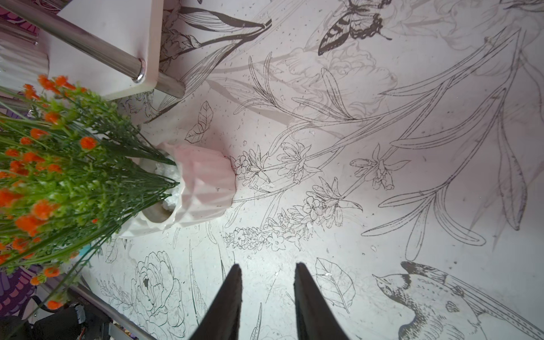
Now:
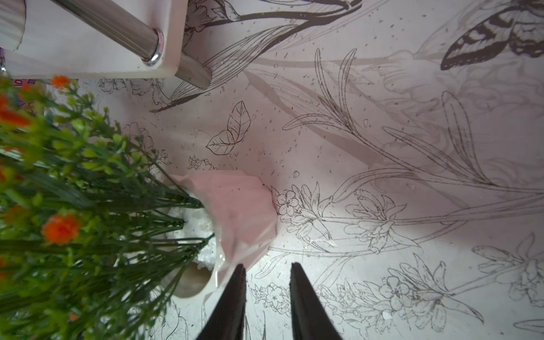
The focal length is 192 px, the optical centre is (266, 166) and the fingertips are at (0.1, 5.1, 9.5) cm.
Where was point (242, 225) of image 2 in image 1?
[200, 171]
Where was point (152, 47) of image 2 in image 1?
[138, 69]
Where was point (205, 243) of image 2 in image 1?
[175, 184]
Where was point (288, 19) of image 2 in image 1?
[230, 40]
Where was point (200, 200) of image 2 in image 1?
[172, 160]
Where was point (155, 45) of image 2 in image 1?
[140, 68]
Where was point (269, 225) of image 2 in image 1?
[227, 180]
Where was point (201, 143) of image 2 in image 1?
[181, 138]
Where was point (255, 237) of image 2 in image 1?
[212, 180]
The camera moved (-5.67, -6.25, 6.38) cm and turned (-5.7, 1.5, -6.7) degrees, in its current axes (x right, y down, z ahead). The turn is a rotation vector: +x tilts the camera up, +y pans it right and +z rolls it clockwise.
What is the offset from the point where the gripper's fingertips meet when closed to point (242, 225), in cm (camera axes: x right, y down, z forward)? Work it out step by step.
In image 1: (200, 171)
Lens distortion: small
Without the rotation = (200, 171) rotated by (5.7, -1.5, 6.7) degrees = (195, 144)
Disparity in y = 144 - 225 = -81 px
Pixels from centre = 144 - 166 = -22 px
Depth = (focal length * move down - pixels from centre * move ahead) / disparity = (192 * (-6.25) - (-22) * 6.38) / (-81) = (-1200 - (-140.36)) / (-81) = -1059.64 / (-81) = 13.1 cm
Right of the camera: about -1.7 cm
Down from the camera: about 3.8 cm
Offset = (right, down, depth) - fingertips = (-1.7, 3.8, 13.1) - (0.1, 5.1, 9.5) = (-1.8, -1.3, 3.6) cm
Between the fingers? no
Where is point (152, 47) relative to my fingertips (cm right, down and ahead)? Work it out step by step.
In image 1: (138, 69)
Lens distortion: small, but non-square pixels can throw off triangulation
Estimated depth: about 16.2 cm
Right of the camera: about -9.6 cm
Down from the camera: about -9.4 cm
Offset = (right, down, depth) - fingertips = (-9.6, -9.4, 16.2) - (0.1, 5.1, 9.5) = (-9.7, -14.5, 6.7) cm
Between the fingers? no
